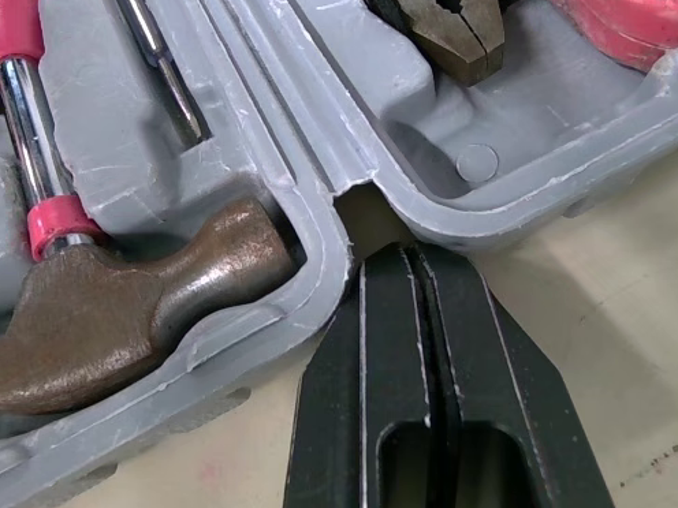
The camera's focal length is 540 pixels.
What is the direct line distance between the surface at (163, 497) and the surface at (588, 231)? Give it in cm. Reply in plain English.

About 9.3 cm apart.

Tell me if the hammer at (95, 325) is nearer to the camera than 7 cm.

No

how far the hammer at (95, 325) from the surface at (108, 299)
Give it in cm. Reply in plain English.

Around 0.5 cm, point to point.

